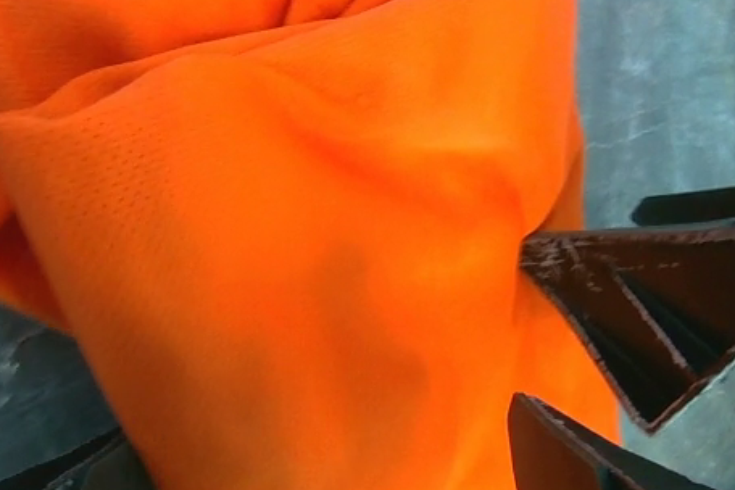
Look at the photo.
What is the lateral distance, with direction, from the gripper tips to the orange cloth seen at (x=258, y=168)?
1.6 centimeters left

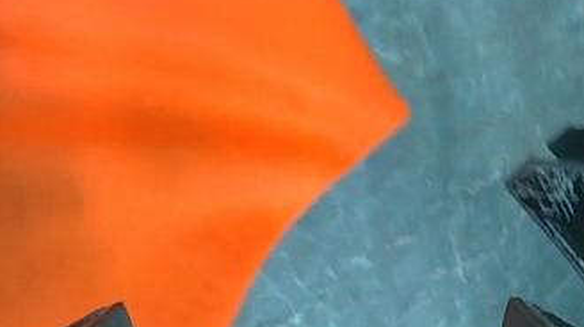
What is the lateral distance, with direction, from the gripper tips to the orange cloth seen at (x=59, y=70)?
7.2 centimeters left

